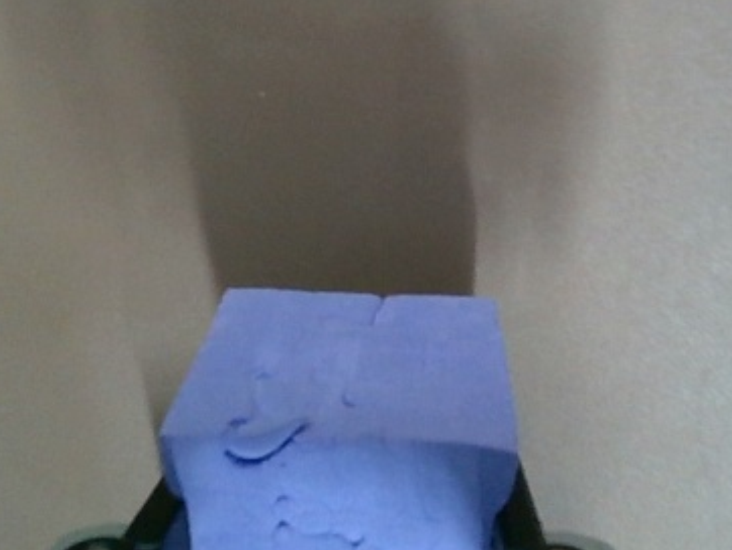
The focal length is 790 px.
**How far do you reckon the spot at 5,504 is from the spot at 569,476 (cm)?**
Around 18.8 cm

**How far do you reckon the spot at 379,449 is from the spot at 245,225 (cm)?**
Around 9.7 cm

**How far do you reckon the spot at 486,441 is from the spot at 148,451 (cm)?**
Around 15.0 cm

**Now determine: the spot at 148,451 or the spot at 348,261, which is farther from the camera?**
The spot at 148,451

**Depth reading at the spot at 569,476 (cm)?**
Around 21.6 cm

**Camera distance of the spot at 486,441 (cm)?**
Around 13.0 cm

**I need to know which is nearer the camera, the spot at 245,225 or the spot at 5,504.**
The spot at 245,225

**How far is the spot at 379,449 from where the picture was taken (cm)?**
Around 13.0 cm

